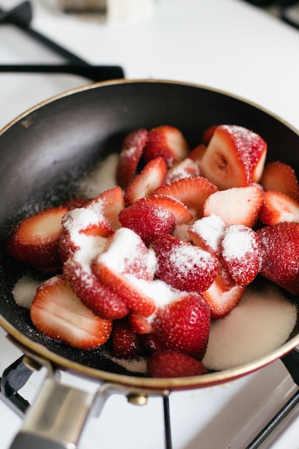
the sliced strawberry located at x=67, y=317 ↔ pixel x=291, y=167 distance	16.5 cm
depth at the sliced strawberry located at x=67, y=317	33.2 cm
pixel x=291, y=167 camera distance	40.8 cm
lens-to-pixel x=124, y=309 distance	32.2 cm
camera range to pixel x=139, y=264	32.8 cm
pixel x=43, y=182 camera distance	42.2 cm
